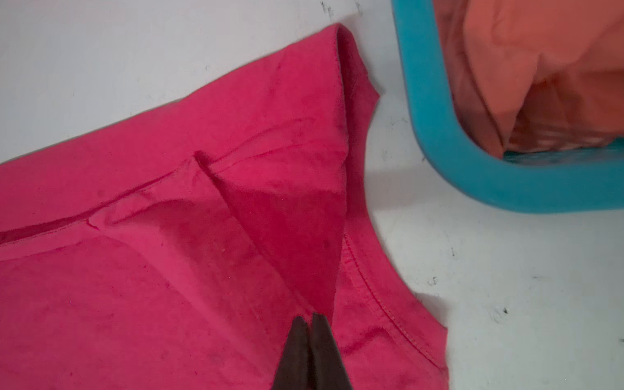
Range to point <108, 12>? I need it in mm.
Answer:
Approximately 283mm.
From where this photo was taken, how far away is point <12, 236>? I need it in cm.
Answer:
Maybe 27.3cm.
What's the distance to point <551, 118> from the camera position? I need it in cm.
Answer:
Estimated at 13.3cm.
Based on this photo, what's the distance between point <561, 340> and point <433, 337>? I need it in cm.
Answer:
6.7cm
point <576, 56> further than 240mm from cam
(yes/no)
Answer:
No.
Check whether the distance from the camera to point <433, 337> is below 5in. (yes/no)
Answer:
No.
